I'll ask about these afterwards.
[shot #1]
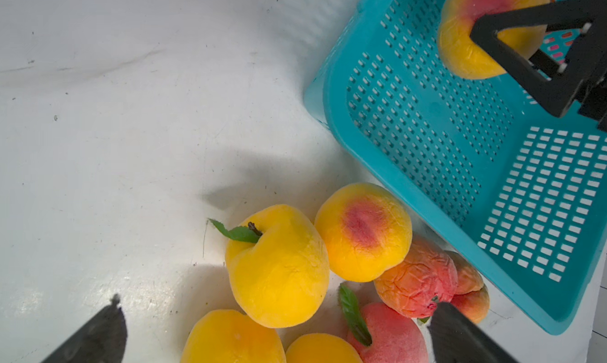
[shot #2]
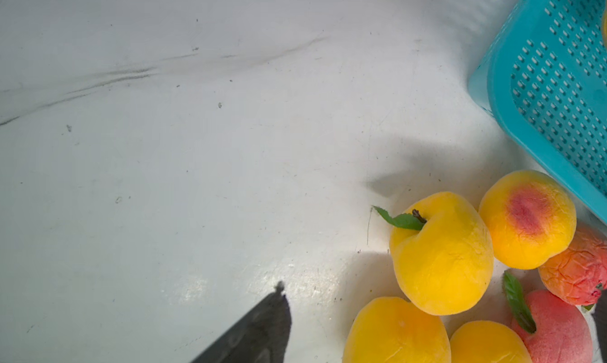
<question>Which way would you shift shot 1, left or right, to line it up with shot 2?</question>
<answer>Right</answer>
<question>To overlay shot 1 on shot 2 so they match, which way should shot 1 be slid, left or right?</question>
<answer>Right</answer>
